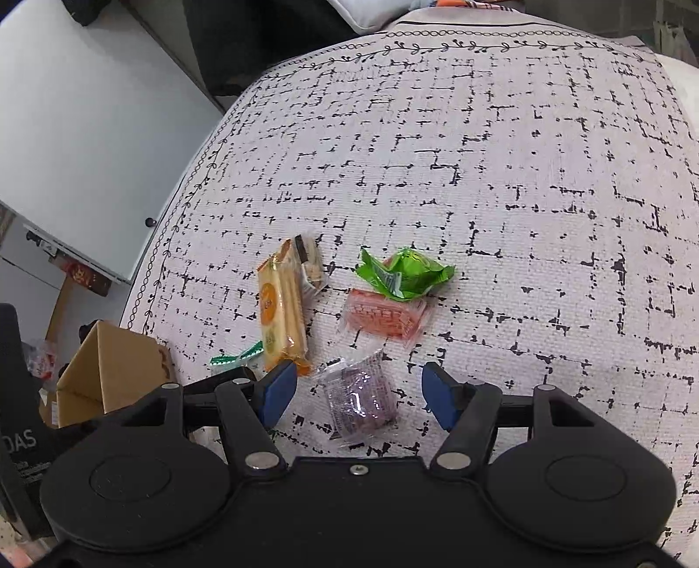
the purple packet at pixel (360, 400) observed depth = 20.5 centimetres
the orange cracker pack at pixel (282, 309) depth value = 22.7 centimetres
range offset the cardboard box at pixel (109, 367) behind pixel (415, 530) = 18.0 centimetres
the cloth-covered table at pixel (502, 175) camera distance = 22.1 centimetres
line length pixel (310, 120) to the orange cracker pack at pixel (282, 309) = 24.5 centimetres
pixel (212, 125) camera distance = 133.5 centimetres
